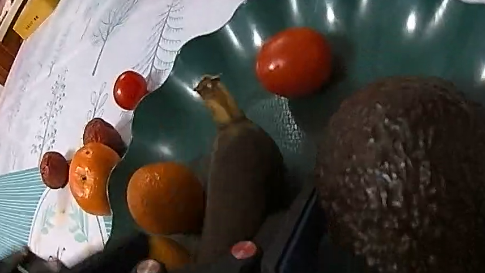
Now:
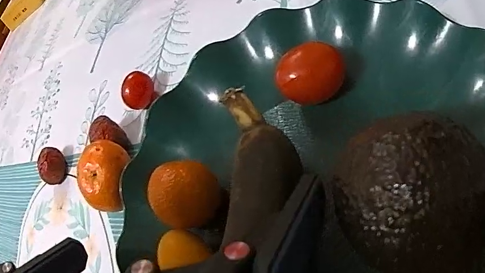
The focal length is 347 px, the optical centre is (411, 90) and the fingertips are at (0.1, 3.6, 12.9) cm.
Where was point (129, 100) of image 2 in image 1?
[121, 100]
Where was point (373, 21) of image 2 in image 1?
[363, 2]
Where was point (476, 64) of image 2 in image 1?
[481, 45]
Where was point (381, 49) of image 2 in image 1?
[374, 32]
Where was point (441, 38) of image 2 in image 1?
[439, 16]
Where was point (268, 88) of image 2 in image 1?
[250, 81]
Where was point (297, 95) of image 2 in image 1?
[280, 87]
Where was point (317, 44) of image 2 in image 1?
[300, 30]
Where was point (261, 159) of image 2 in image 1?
[239, 160]
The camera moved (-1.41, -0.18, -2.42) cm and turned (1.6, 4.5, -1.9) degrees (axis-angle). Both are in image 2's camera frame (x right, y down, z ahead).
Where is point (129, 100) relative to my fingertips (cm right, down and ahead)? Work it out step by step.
In image 1: (121, 100)
Lens distortion: too large to triangulate
Depth ≈ 18.5 cm
Right of the camera ≈ -20.0 cm
Down from the camera ≈ 0.7 cm
Offset = (right, down, depth) - fingertips = (-20.0, 0.7, 18.5) - (0.1, 3.6, 12.9) = (-20.1, -2.9, 5.6) cm
Would closing now pinch that exact spot? no
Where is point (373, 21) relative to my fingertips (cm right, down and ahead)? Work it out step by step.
In image 1: (363, 2)
Lens distortion: small
Corrected for the turn = (363, 2) rotated by (-1.6, -4.5, 1.9) degrees = (338, 9)
Shift in x = 338 - 373 = -35 px
Pixels from centre = 338 - 411 = -73 px
Depth = (focal length * move right - pixels from centre * move ahead) / shift = (347 * (-1.41) - (-73) * (-2.42)) / (-35) = (-489.27 - 176.66) / (-35) = -665.93 / (-35) = 19.0 cm
Right of the camera = (x - centre x) * depth / focal length = (373 - 411) * 19.0 / 347 = -2.1 cm
Down from the camera = (y - centre y) * depth / focal length = (21 - 90) * 19.0 / 347 = -3.8 cm
Offset = (right, down, depth) - fingertips = (-2.1, -3.8, 19.0) - (0.1, 3.6, 12.9) = (-2.2, -7.4, 6.1) cm
Would closing now pinch that exact spot? no
